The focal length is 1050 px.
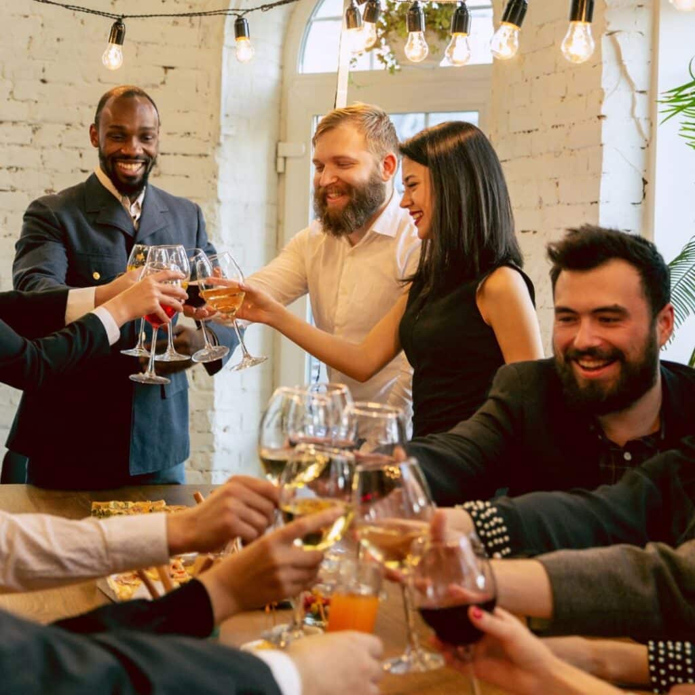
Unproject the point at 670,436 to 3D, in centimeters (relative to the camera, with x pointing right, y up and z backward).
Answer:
(62, -17, -201)

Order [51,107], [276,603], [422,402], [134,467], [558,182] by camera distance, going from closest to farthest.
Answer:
[276,603] → [422,402] → [134,467] → [558,182] → [51,107]

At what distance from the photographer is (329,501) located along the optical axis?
4.20 feet

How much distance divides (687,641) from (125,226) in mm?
2477

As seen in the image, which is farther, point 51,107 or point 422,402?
point 51,107

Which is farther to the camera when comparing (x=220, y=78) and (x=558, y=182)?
(x=220, y=78)

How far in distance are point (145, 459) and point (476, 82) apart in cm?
239

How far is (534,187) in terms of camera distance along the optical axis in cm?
399

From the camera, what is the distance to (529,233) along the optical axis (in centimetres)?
403

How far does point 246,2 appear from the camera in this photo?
185 inches

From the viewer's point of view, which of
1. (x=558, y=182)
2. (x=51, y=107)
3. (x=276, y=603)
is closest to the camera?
(x=276, y=603)

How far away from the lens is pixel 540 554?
164 centimetres

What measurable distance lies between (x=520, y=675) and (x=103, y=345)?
1690mm

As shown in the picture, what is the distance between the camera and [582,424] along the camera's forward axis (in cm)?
209

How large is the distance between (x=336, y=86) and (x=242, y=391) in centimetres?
146

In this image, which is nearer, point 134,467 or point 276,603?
point 276,603

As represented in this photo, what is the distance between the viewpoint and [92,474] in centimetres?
324

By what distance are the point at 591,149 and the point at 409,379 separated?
1.32 m

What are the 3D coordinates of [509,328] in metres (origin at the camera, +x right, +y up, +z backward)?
(0.39, 0.04, -2.50)

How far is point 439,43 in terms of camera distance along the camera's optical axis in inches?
182

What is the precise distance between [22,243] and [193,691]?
8.87 ft

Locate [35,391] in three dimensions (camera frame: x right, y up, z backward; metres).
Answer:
(-0.96, -0.14, -3.23)

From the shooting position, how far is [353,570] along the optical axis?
1266mm
